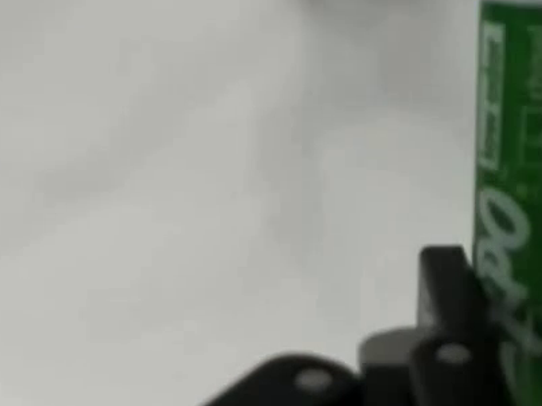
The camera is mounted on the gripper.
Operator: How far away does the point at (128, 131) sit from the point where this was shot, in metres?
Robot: 0.287
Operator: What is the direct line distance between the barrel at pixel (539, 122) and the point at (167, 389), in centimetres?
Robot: 20.8
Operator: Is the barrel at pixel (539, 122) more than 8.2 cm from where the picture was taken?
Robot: Yes.
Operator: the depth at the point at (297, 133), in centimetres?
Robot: 28.4
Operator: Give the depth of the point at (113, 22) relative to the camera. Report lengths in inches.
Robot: 10.8
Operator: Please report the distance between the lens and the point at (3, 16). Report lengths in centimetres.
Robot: 27.5
